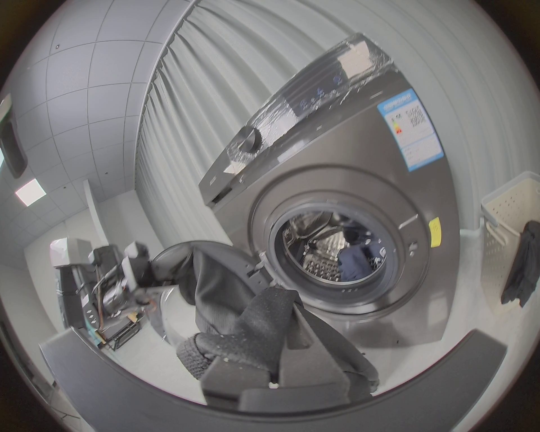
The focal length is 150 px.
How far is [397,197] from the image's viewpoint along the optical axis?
0.192 m

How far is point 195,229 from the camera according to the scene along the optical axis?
5.552 ft

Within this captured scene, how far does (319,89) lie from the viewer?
0.179 metres

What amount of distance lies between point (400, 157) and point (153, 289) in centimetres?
64.7

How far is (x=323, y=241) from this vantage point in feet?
2.137

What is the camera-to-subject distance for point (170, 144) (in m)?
1.336

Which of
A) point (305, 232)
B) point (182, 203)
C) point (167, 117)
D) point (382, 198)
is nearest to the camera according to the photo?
point (382, 198)

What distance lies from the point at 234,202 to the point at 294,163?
20.7cm

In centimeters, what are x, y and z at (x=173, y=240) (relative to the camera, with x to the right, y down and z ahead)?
(-181.6, 46.8, 241.0)

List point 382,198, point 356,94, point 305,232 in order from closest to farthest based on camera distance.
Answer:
1. point 356,94
2. point 382,198
3. point 305,232

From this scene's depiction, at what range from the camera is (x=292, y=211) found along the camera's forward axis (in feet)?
1.029

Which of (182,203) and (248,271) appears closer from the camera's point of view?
(248,271)

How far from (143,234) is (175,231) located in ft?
5.290

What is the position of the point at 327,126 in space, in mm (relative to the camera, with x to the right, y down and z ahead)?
(91, -142, 202)

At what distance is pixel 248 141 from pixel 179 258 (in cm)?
35.8

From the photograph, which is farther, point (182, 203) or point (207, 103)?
point (182, 203)

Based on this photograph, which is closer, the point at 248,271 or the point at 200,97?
the point at 248,271

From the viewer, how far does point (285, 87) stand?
21.0cm

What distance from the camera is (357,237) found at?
1.916 ft

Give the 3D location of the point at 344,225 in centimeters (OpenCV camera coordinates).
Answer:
(29.4, 4.1, 54.5)

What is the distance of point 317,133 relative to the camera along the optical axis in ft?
0.706

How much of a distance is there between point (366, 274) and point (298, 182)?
360mm

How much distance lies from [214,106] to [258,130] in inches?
38.00
